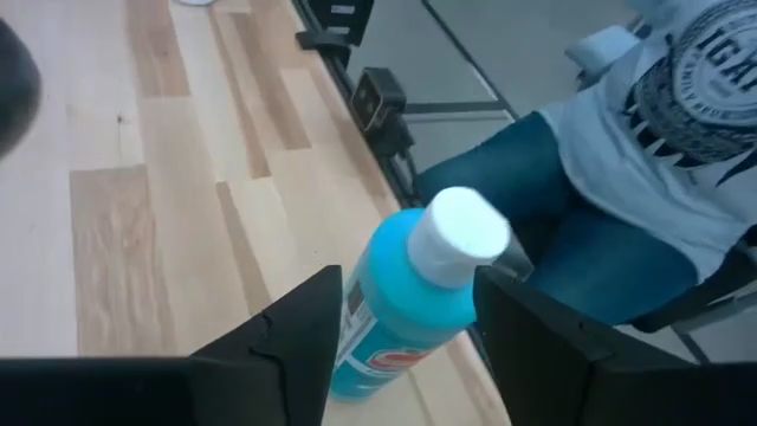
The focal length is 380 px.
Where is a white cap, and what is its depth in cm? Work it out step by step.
Position in the image: (458, 240)
Endpoints: (420, 273), (489, 204)
Size in the image = sqrt((489 - 420)^2 + (273 - 204)^2) = 98 px
Actual size: about 3.2 cm
Depth = focal length * actual size / size in the image = 380 * 3.2 / 98 = 12.4 cm
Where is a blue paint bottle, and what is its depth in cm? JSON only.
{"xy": [408, 308], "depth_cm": 13.0}
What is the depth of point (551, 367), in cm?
6.9
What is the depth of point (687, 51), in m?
0.586
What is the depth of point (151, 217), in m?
0.263
